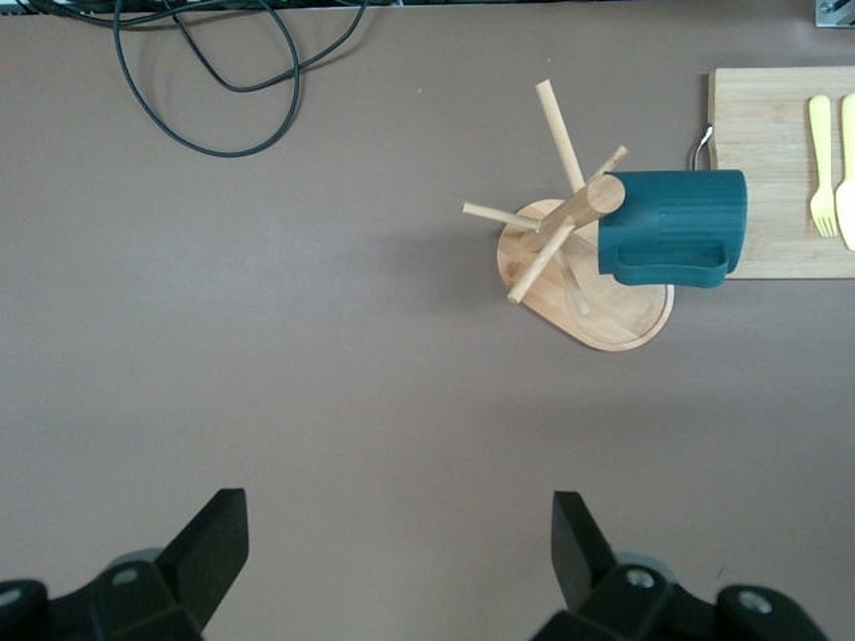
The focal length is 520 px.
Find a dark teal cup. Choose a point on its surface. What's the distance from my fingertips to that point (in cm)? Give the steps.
Where the fingertips would meet: at (399, 522), depth ≈ 16.4 cm
Dark teal cup: at (675, 233), depth ≈ 35.4 cm
Ahead = object depth - fingertip depth = 35.4 - 16.4 = 19.0 cm
Right of the fingertips ≈ 17.7 cm
Down from the fingertips ≈ -12.6 cm
Total distance = √(ahead² + right² + down²) = √(19.0² + 17.7² + (-12.6)²) = 28.9 cm
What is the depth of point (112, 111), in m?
0.617
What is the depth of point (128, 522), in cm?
64.3
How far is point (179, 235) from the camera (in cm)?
62.4
